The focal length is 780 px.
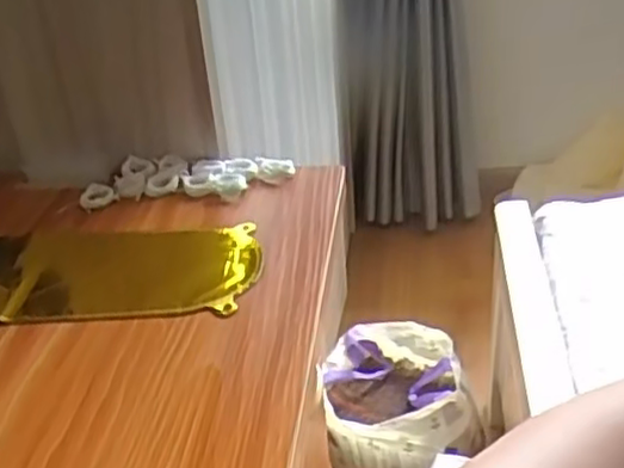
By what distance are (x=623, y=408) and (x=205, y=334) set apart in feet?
0.791

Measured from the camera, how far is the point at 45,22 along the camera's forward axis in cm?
65.1

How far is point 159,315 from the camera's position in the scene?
0.507 metres

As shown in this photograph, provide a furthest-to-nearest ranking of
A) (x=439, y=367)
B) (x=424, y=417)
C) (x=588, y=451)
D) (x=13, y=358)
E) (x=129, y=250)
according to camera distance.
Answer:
(x=439, y=367) → (x=424, y=417) → (x=129, y=250) → (x=13, y=358) → (x=588, y=451)

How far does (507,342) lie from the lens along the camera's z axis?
1.343m

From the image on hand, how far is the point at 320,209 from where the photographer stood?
2.031 ft

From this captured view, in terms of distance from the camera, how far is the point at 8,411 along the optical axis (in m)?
0.432

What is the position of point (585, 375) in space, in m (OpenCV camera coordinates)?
(0.323, 0.169, 0.952)

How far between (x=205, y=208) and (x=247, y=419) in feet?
0.851

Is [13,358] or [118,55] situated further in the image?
[118,55]

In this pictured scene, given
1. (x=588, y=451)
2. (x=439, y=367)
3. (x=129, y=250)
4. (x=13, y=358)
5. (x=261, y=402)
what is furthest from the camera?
(x=439, y=367)

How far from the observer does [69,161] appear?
28.01 inches

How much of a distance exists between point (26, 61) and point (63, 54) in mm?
35

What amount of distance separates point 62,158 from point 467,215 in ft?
5.115

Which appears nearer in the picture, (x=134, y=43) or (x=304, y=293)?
(x=304, y=293)

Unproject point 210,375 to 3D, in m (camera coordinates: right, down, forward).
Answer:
(-0.060, 0.084, 0.452)

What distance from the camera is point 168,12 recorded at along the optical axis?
0.641m

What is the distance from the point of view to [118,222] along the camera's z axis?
0.629m

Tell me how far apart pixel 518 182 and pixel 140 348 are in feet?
5.767

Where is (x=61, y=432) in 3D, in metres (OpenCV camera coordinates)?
(-0.139, 0.110, 0.414)

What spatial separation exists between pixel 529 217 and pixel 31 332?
93.6cm

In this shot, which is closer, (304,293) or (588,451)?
(588,451)

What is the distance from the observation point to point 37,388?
0.448 meters
